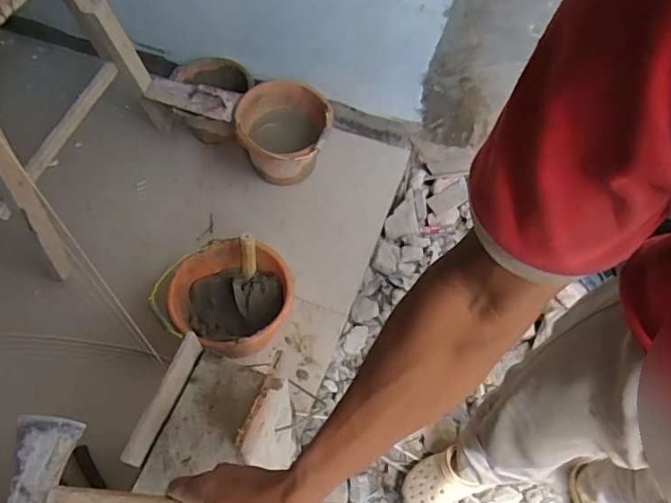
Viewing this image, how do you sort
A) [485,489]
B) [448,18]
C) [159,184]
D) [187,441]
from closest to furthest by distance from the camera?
1. [187,441]
2. [485,489]
3. [448,18]
4. [159,184]

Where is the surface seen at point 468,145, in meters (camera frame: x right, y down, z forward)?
(0.422, -0.336, 1.663)

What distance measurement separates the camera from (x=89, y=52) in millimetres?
2093

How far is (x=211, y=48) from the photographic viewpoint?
6.424 ft

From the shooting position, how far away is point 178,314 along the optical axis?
1.251 metres

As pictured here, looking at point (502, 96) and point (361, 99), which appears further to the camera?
point (361, 99)

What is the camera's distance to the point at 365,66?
58.54 inches

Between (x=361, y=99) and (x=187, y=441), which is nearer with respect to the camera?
(x=187, y=441)

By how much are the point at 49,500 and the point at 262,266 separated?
0.919 meters

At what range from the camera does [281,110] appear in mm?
1692

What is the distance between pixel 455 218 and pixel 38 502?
4.714 ft

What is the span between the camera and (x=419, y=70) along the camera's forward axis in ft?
4.922

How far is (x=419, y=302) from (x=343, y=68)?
4.127 feet

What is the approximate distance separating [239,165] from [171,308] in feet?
2.253

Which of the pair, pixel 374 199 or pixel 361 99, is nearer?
pixel 361 99

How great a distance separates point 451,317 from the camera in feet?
1.240

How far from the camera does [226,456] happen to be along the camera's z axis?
66.6 cm

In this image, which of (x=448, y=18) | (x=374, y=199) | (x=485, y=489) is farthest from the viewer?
(x=374, y=199)

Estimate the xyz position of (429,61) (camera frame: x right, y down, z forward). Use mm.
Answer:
(262, -533, 1470)

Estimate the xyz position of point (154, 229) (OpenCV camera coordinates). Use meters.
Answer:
(-0.556, -0.067, 1.565)

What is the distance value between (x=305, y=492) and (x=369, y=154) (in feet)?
4.878

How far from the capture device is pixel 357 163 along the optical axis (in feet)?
5.840

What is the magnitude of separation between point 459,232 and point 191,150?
936 mm
